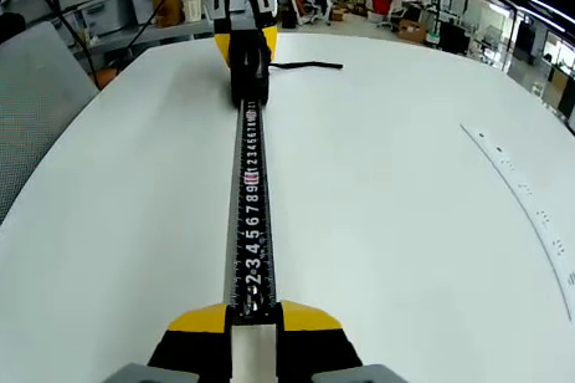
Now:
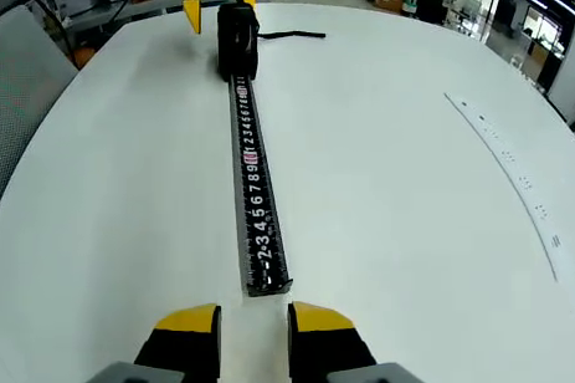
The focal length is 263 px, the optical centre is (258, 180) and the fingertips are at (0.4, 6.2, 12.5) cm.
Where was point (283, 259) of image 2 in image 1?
[273, 284]
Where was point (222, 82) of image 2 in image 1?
[234, 107]
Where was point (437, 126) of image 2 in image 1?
[451, 159]
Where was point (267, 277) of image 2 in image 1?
[253, 303]
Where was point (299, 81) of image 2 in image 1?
[312, 111]
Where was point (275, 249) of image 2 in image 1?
[265, 273]
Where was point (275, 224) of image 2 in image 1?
[268, 247]
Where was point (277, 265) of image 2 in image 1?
[265, 291]
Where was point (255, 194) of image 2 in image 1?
[251, 215]
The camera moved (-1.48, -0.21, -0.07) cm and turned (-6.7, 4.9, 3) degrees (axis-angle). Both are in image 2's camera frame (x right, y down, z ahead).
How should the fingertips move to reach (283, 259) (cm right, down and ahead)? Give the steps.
In image 1: (273, 284)
Lens distortion: small
With the camera's turn undone = (273, 284) rotated by (6.7, -4.9, -3) degrees = (255, 249)
Shift in x = 255 - 283 = -28 px
Pixels from centre = 255 - 258 = -3 px
Depth = (focal length * move right - pixels from centre * move ahead) / shift = (263 * (-1.48) - (-3) * (-0.07)) / (-28) = (-389.24 - 0.21) / (-28) = -389.45 / (-28) = 13.9 cm
Right of the camera = (x - centre x) * depth / focal length = (283 - 258) * 13.9 / 263 = 1.3 cm
Down from the camera = (y - centre y) * depth / focal length = (259 - 180) * 13.9 / 263 = 4.2 cm
Offset = (right, down, depth) - fingertips = (1.3, 4.2, 13.9) - (0.4, 6.2, 12.5) = (0.9, -2.0, 1.4) cm
If I closed now, would that point be between the fingertips? no
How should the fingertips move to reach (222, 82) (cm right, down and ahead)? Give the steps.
In image 1: (234, 107)
Lens distortion: too large to triangulate
Depth ≈ 28.9 cm
Right of the camera ≈ -4.2 cm
Down from the camera ≈ -11.3 cm
Offset = (right, down, depth) - fingertips = (-4.2, -11.3, 28.9) - (0.4, 6.2, 12.5) = (-4.6, -17.5, 16.4) cm
If I closed now, would that point be between the fingertips? no
